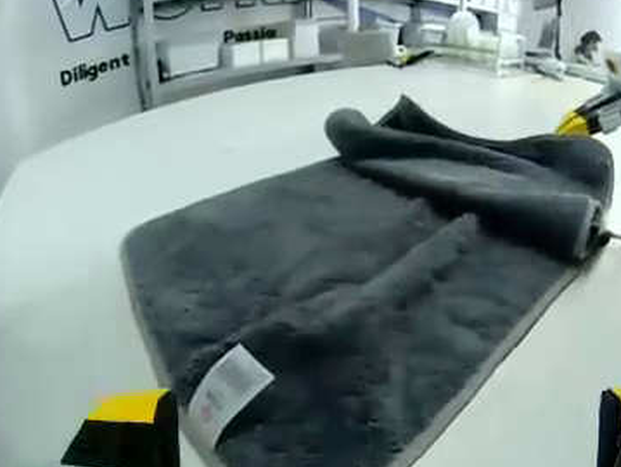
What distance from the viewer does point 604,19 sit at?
11.973ft

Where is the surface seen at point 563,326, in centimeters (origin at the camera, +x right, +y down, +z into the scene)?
(16.4, 6.3, 19.4)

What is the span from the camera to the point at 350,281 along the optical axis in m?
0.247

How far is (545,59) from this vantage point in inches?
54.71

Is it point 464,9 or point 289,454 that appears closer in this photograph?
point 289,454

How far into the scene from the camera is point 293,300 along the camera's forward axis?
0.776 feet

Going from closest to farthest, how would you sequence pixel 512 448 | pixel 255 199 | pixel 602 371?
pixel 512 448 → pixel 602 371 → pixel 255 199

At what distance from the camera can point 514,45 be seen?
1.200 meters

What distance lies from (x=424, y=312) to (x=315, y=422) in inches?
3.74

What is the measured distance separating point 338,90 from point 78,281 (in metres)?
0.805

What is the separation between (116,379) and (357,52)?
2468 mm

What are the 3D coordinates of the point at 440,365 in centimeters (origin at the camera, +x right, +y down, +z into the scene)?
(6.6, 7.1, 17.6)

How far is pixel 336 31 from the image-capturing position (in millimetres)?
2552

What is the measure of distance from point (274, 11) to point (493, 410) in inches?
128.15

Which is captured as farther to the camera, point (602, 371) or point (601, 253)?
point (601, 253)

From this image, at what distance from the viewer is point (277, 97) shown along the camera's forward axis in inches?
35.02

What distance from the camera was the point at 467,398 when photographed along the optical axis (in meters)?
0.166

